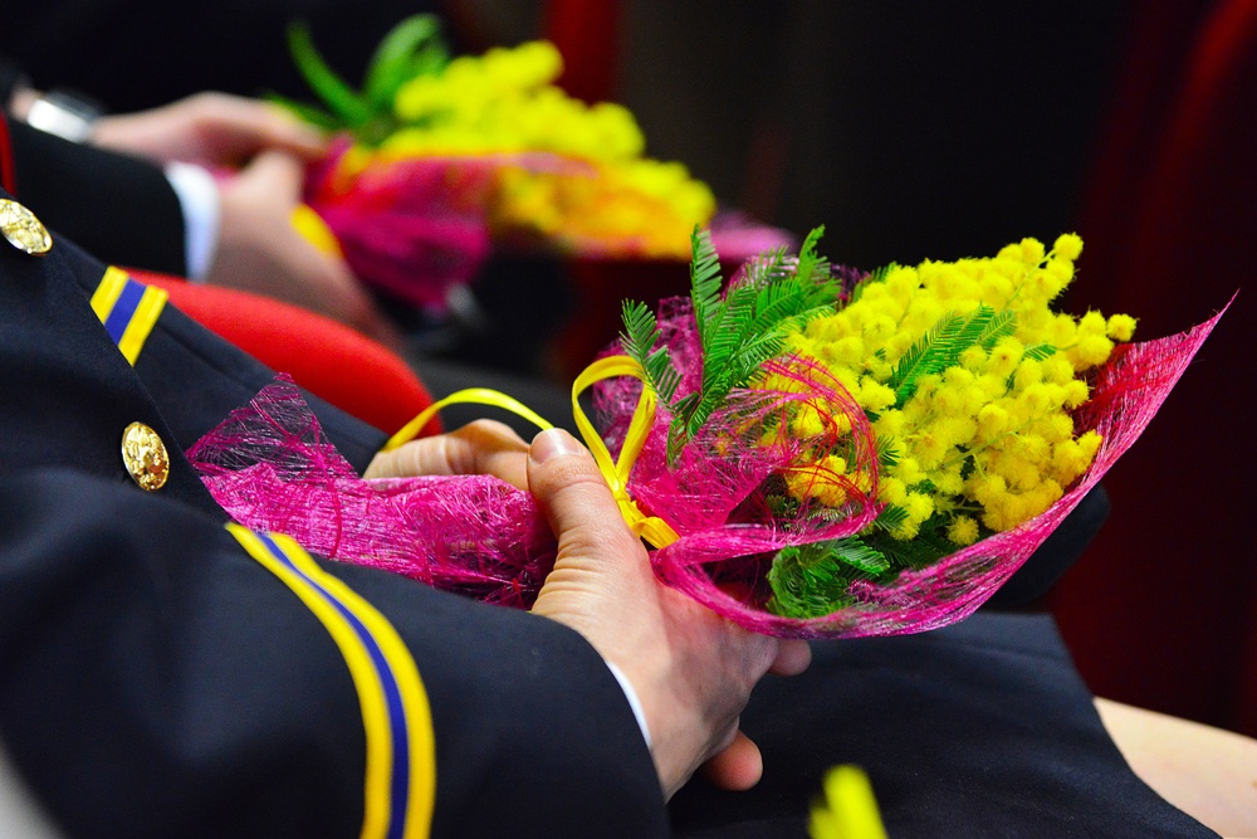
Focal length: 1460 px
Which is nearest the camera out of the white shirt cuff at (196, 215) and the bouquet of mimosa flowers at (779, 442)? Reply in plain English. The bouquet of mimosa flowers is nearer.
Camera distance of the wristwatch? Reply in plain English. It's roughly 32.8 in from the lens.
